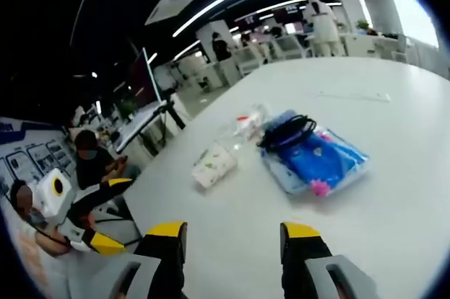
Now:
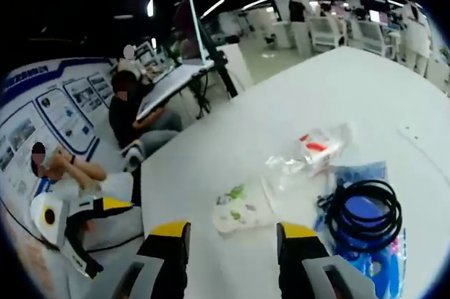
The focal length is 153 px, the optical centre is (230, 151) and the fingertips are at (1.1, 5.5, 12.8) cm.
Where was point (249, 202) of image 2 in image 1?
[215, 153]
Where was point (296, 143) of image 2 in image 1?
[232, 122]
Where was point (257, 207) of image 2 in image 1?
[218, 152]
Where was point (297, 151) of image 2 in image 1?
[233, 124]
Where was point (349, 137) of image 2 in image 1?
[265, 109]
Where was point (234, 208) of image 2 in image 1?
[206, 161]
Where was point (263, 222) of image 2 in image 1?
[228, 164]
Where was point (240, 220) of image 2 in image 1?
[212, 167]
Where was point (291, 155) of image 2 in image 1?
[231, 129]
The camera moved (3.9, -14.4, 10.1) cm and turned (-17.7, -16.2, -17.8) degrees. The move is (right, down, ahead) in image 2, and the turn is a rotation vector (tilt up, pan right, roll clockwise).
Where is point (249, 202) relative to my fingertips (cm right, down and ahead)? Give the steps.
Same point in image 1: (215, 153)
Lens distortion: small
Without the rotation = (215, 153) rotated by (17.7, 16.2, 17.8) degrees = (266, 106)
Disparity in y = 106 - 202 = -96 px
Pixels from centre = 106 - 151 = -45 px
Depth = (focal length · move down - pixels from centre · move ahead) / disparity = (153 · (-14.4) - (-45) · 10.1) / (-96) = (-2203.2 - (-454.5)) / (-96) = -1748.7 / (-96) = 18.2 cm
Right of the camera ≈ 2.3 cm
Down from the camera ≈ 6.4 cm
Offset = (right, down, depth) - fingertips = (2.3, 6.4, 18.2) - (1.1, 5.5, 12.8) = (1.2, 0.9, 5.4) cm
Would closing now pinch that exact spot? no
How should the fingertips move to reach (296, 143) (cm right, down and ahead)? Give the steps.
Same point in image 1: (232, 122)
Lens distortion: small
Without the rotation = (232, 122) rotated by (17.7, 16.2, 17.8) degrees = (298, 75)
Disparity in y = 75 - 143 = -68 px
Pixels from centre = 75 - 151 = -76 px
Depth = (focal length · move down - pixels from centre · move ahead) / disparity = (153 · (-14.4) - (-76) · 10.1) / (-68) = (-2203.2 - (-767.6)) / (-68) = -1435.6 / (-68) = 21.1 cm
Right of the camera ≈ 9.6 cm
Down from the camera ≈ -1.3 cm
Offset = (right, down, depth) - fingertips = (9.6, -1.3, 21.1) - (1.1, 5.5, 12.8) = (8.5, -6.8, 8.3) cm
Would closing now pinch that exact spot? no
